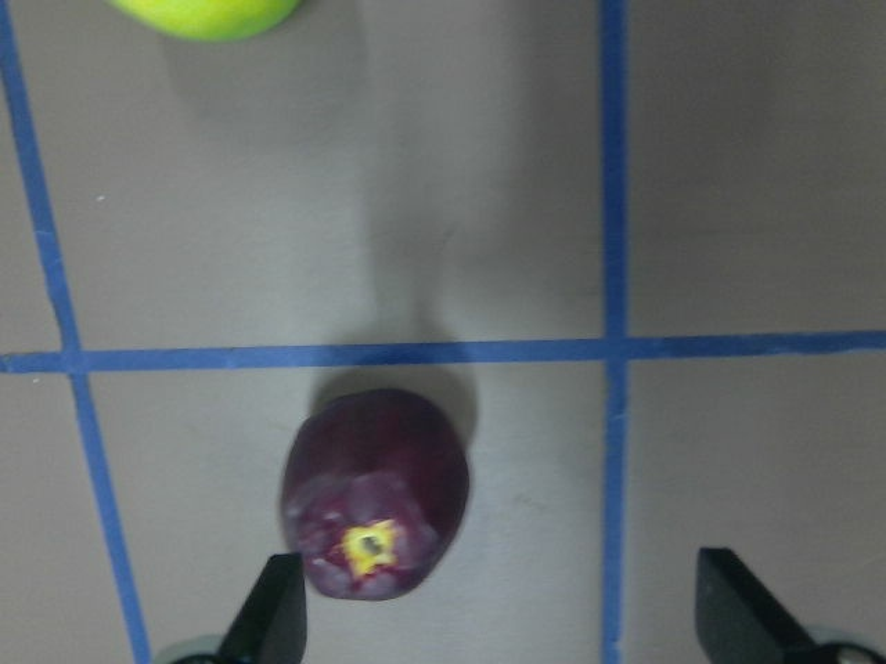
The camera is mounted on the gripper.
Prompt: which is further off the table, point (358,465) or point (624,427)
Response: point (358,465)

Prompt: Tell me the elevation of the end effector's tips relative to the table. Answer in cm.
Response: 12.5

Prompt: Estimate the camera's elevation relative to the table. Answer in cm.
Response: 26.3

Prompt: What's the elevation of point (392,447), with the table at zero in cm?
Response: 5.3

